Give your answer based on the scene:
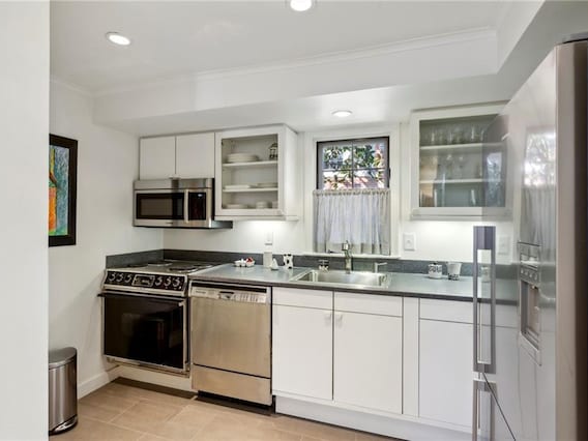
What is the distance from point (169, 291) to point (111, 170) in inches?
47.5

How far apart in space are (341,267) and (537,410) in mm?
2058

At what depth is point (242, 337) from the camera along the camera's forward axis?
246 centimetres

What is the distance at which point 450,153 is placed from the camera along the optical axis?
2430 mm

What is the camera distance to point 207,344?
2.55 metres

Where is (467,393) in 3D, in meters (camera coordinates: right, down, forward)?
(1.03, 1.03, 2.03)

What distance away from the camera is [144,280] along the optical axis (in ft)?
8.83

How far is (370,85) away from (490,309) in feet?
4.50

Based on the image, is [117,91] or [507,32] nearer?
[507,32]

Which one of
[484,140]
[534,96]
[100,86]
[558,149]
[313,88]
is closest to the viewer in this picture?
[558,149]

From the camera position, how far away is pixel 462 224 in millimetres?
2616

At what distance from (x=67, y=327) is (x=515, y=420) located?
2.87m

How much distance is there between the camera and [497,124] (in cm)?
122

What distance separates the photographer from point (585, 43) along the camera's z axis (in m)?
0.76

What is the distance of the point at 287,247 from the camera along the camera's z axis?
3093mm

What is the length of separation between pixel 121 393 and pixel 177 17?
9.10 ft

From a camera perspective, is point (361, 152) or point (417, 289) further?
point (361, 152)

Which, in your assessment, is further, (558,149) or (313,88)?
(313,88)

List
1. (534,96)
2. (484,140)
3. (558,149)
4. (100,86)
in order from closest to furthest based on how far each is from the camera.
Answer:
(558,149)
(534,96)
(484,140)
(100,86)

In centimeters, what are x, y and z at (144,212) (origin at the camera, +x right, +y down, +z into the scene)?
(-138, -7, 308)

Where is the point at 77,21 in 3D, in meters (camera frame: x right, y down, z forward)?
(-1.11, -1.02, 1.72)

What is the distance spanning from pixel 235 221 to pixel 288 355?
1266 mm

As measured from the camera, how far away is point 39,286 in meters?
0.86
